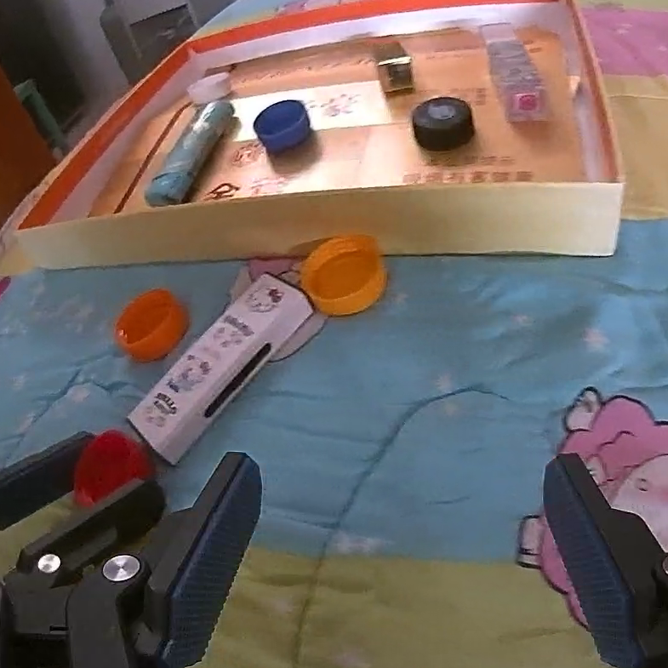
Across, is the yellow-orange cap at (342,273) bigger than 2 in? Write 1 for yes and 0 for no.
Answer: 0
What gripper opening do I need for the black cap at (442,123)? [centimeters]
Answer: 2.8 cm
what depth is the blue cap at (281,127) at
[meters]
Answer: 0.255 m
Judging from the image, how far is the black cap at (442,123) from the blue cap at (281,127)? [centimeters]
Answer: 8.7 cm
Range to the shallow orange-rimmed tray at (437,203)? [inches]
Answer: 6.9 in
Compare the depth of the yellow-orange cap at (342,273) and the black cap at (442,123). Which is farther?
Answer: the black cap
